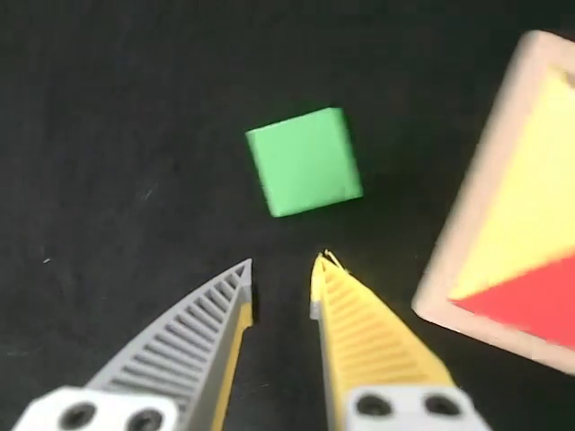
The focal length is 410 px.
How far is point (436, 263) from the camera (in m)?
0.171
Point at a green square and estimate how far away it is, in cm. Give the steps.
Position in the image: (305, 162)
Opposite edges: (292, 118), (318, 208)
Size in the image = √((318 − 292)² + (208 − 118)²) = 94 px
Actual size ≈ 3.5 cm
Depth = focal length × actual size ÷ size in the image = 410 × 3.5 ÷ 94 = 15.3 cm
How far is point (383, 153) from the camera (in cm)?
16.4
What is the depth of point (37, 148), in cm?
16.5
